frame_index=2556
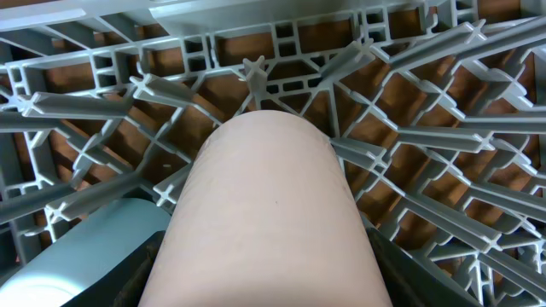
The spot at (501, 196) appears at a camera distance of 19 cm.
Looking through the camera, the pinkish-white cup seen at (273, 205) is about 7 cm away.
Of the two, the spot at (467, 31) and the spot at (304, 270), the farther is the spot at (467, 31).
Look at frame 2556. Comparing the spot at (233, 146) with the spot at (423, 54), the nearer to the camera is the spot at (233, 146).
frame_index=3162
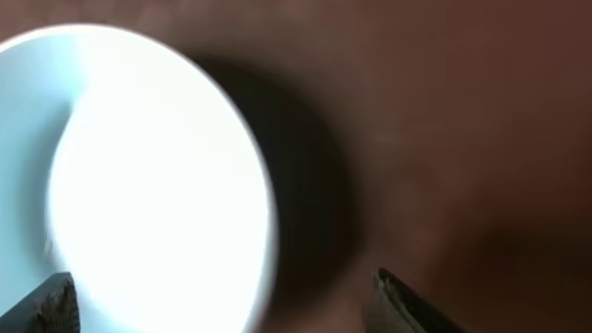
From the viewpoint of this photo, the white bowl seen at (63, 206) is 17 cm away.
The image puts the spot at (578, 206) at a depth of 18 cm.
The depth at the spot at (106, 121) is 17 cm.
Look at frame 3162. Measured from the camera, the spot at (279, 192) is 18 cm away.
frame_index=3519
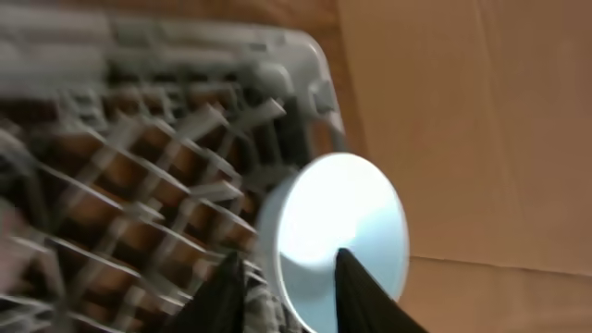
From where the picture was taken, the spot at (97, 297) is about 21 cm away.
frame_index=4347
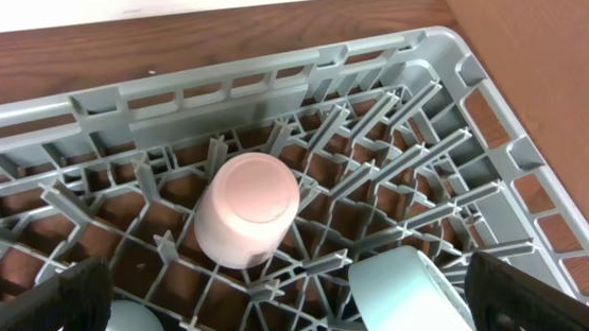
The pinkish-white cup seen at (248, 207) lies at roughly 21 cm from the camera.
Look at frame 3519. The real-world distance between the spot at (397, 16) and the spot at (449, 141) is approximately 16 cm.
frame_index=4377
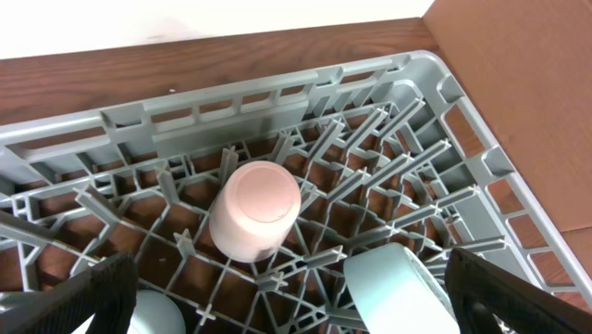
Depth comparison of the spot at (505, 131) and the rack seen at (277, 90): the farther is the spot at (505, 131).
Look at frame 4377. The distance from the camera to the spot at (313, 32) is 46 cm.
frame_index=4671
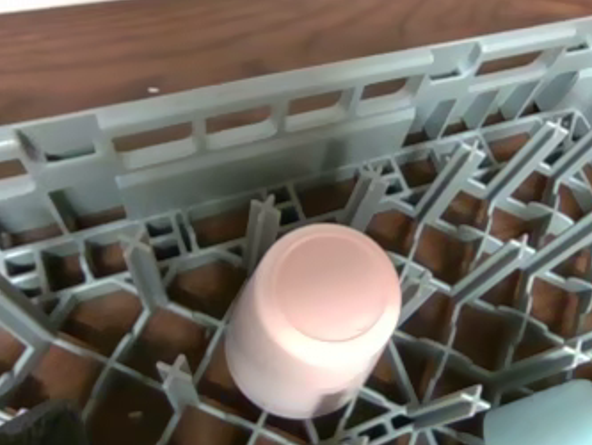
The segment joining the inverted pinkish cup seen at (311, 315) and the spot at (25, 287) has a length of 16 cm.
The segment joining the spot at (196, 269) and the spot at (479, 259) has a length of 16 cm.
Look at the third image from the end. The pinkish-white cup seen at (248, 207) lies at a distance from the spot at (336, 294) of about 14 cm.
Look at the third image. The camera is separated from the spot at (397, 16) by 36 cm.
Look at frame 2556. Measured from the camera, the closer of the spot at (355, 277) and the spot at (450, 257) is the spot at (355, 277).
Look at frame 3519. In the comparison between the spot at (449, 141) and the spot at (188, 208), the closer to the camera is the spot at (188, 208).
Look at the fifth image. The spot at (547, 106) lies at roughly 40 cm from the camera.
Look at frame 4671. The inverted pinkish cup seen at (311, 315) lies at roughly 21 cm from the camera.
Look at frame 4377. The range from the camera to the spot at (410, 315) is 20 cm.
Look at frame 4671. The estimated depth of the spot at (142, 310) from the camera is 30 cm.
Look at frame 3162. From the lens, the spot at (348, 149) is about 18 cm away.
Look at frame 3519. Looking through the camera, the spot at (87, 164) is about 22 cm away.
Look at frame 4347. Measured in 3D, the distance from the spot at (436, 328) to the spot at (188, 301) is 19 cm.
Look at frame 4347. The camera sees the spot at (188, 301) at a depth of 28 cm.
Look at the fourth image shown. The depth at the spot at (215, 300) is 28 cm.
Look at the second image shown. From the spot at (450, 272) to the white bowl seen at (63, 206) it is 15 cm.
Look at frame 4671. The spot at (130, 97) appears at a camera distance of 37 cm.
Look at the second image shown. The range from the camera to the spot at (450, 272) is 18 cm.
